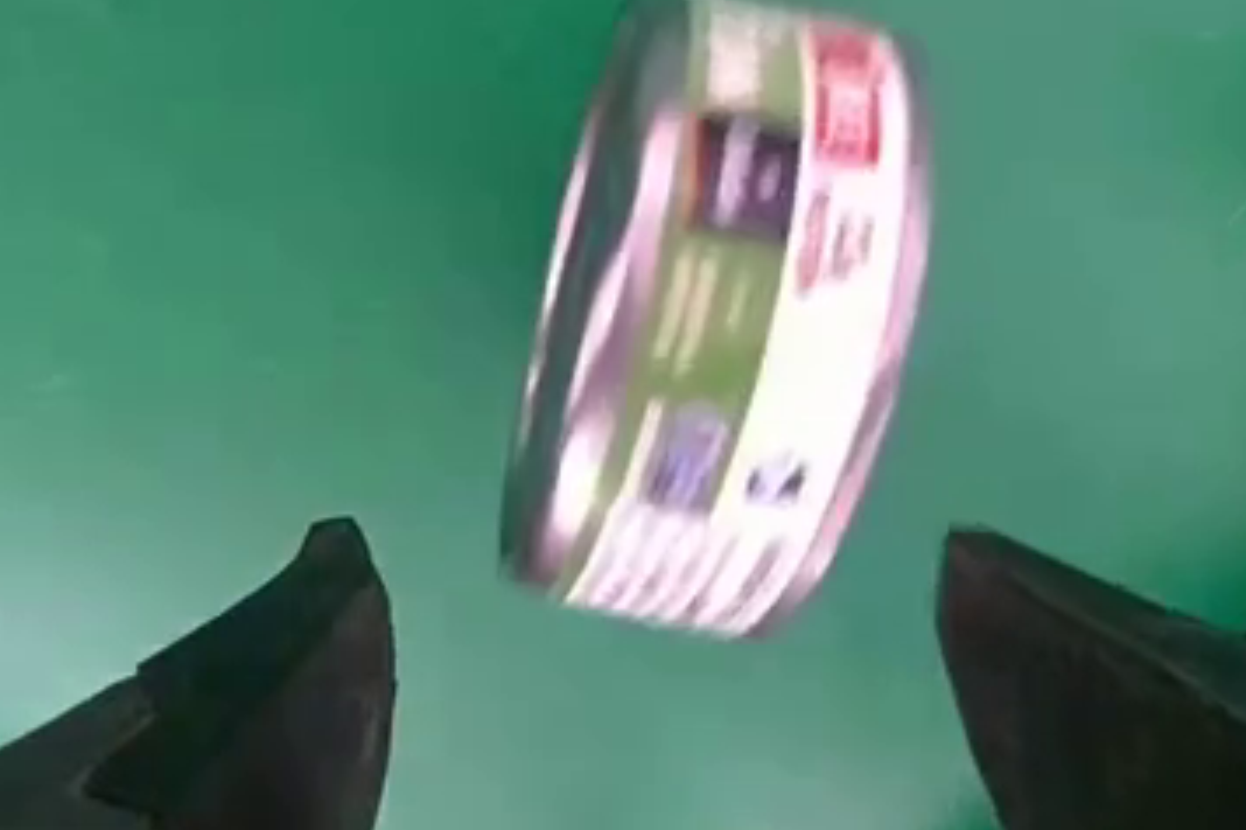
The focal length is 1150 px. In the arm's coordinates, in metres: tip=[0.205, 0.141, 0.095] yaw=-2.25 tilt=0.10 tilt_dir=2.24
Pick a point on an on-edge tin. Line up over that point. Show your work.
On-edge tin: pixel (733, 292)
Going straight down, the gripper lands at: (664, 495)
Error right in the picture ≈ 0.005 m
Error up in the picture ≈ 0.022 m
Picture right, in the arm's axes = (cos(yaw), sin(yaw)) = (cos(-2.25), sin(-2.25)) = (-0.628, -0.778)
Picture up, in the arm's axes = (-sin(yaw), cos(yaw)) = (0.778, -0.628)
Move = error right · picture right + error up · picture up = 0.005 · (-0.628, -0.778) + 0.022 · (0.778, -0.628) = (0.014, -0.018) m
Goal = tip + move = (0.205, 0.141) + (0.014, -0.018) = (0.219, 0.123) m
Length of the move = √(0.014² + (-0.018)²) = 0.023 m
Lined up before the move (within 0.02 m)? 0.023 ≥ 0.02, so no
